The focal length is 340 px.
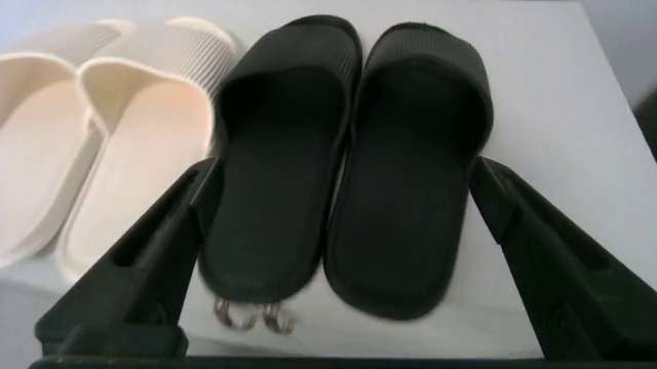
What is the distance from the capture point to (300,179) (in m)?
0.279

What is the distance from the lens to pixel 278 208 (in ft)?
0.898

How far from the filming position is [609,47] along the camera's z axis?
1.371ft

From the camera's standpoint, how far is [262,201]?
10.95 inches

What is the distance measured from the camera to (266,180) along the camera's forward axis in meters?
0.281

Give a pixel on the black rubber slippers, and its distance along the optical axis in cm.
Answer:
(277,185), 28.1 cm

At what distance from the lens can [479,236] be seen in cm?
26.2

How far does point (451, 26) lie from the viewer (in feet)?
1.327

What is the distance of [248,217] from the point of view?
0.892 feet
